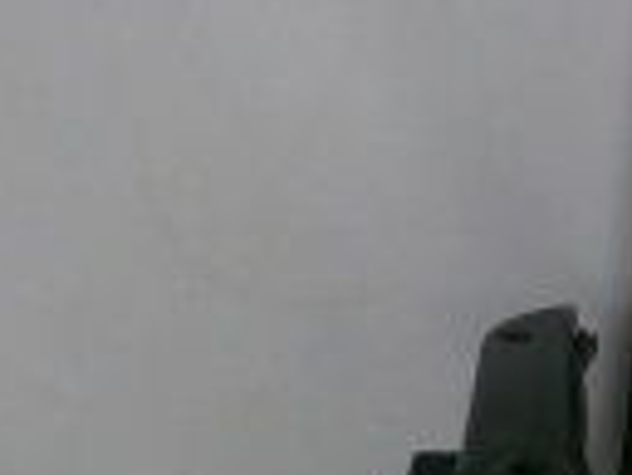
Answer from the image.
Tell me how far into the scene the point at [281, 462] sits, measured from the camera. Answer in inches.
Close to 4.6in.
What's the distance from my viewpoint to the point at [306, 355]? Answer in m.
Somewhere near 0.115m.
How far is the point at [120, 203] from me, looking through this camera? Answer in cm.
12.0cm.
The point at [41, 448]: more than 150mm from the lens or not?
nope
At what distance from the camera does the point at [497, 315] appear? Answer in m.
Roughly 0.110m.
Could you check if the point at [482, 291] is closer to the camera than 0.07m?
nope
